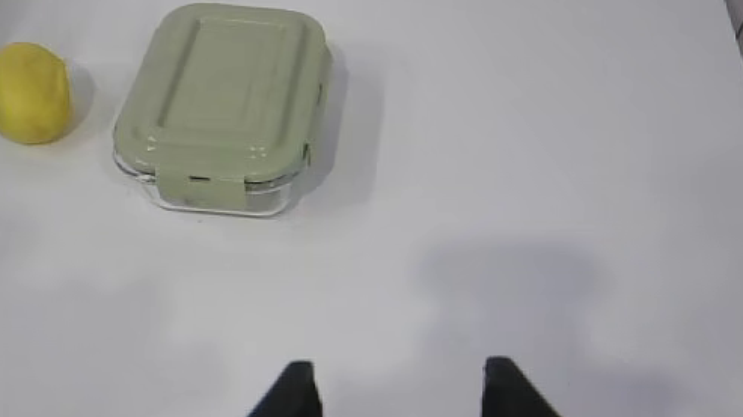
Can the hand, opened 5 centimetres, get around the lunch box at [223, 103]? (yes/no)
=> No
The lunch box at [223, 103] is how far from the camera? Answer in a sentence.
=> The distance from the camera to the lunch box at [223, 103] is 41.2 centimetres.
